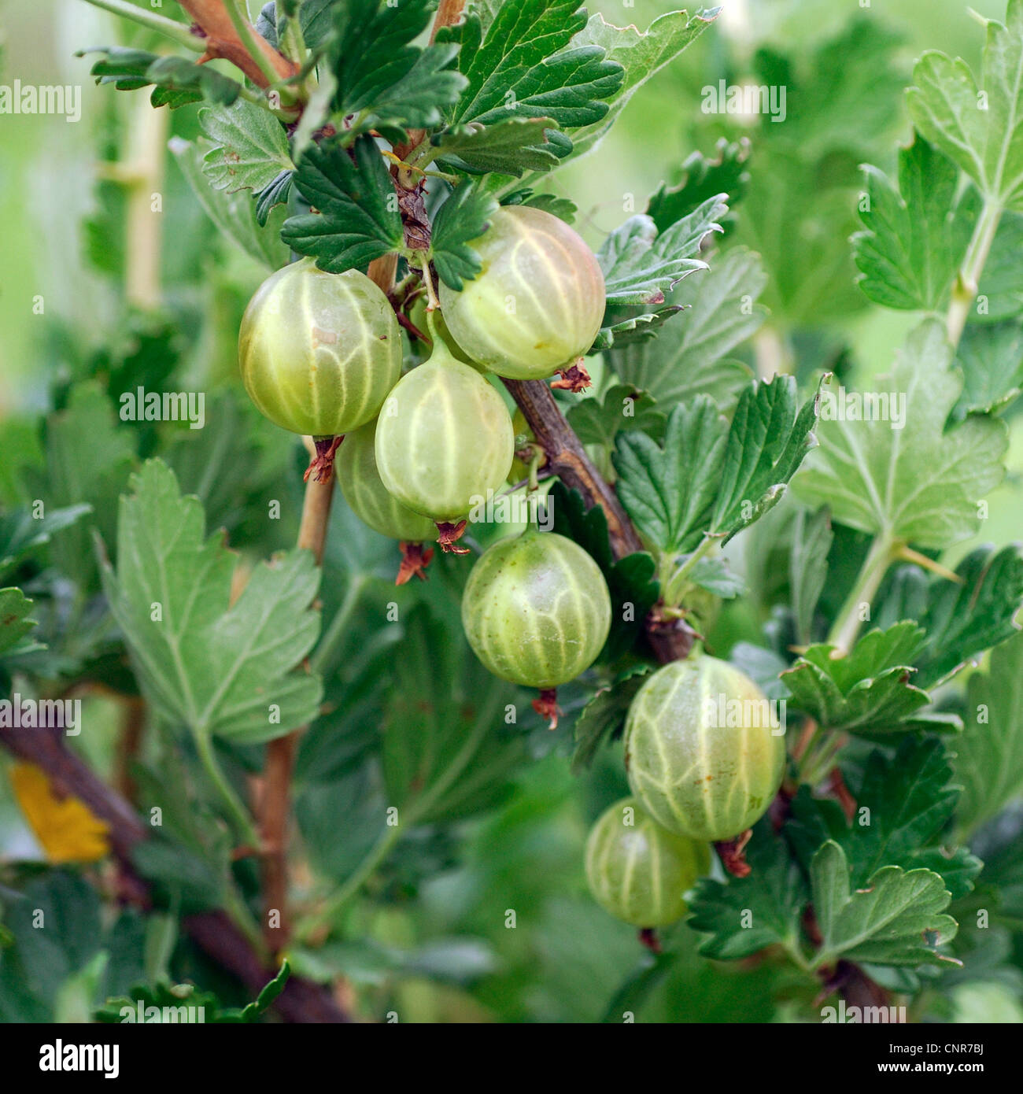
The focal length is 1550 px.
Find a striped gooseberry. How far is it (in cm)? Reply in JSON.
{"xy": [445, 440], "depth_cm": 18.3}
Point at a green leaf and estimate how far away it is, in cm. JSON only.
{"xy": [204, 620], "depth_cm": 23.2}
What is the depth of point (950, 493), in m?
0.221
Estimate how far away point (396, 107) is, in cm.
17.9
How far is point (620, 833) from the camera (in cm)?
21.9
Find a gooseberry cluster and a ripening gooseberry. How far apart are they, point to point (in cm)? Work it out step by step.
Gooseberry cluster: pixel (529, 574), depth ≈ 19.6 cm
Ripening gooseberry: pixel (319, 350), depth ≈ 18.5 cm
Offset in the image plane ≈ 3.7 cm
Depth offset = 19.6 − 18.5 = 1.1 cm
Straight-line distance = √(offset in the image plane² + depth offset²) = √(3.7² + 1.1²) = 3.9 cm
